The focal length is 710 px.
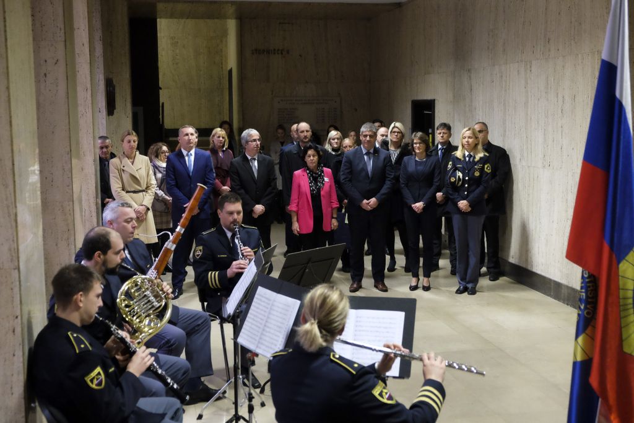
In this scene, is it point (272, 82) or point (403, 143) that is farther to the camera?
point (272, 82)

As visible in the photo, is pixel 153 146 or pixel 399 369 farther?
pixel 153 146

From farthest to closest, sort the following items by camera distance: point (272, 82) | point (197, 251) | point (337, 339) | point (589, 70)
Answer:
point (272, 82) → point (589, 70) → point (197, 251) → point (337, 339)

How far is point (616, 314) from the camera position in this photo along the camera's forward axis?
10.9ft

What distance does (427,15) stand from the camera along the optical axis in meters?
10.9

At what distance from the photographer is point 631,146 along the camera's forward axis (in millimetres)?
3381

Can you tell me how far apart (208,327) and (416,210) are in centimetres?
341

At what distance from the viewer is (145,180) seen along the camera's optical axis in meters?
7.78

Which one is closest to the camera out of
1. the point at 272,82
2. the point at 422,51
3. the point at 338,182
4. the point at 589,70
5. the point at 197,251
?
the point at 197,251

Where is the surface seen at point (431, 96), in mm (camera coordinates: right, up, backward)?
(1747, 1752, -10883)

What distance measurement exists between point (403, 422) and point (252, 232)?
2863 millimetres

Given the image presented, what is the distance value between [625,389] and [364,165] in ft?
15.4

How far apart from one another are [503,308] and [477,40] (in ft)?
12.4

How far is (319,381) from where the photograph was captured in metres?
2.72

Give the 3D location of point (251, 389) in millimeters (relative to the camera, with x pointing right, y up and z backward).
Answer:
(-420, -1136, -4531)

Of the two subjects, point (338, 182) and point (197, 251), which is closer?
point (197, 251)

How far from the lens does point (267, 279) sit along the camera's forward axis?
3.84 m

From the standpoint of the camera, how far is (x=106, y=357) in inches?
128

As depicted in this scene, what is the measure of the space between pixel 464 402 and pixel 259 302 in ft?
6.42

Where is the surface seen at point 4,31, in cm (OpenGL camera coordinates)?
(-132, 76, -299)

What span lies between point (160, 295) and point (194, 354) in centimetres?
115

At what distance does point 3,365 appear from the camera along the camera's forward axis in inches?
117

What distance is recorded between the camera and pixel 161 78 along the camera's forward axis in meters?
18.8
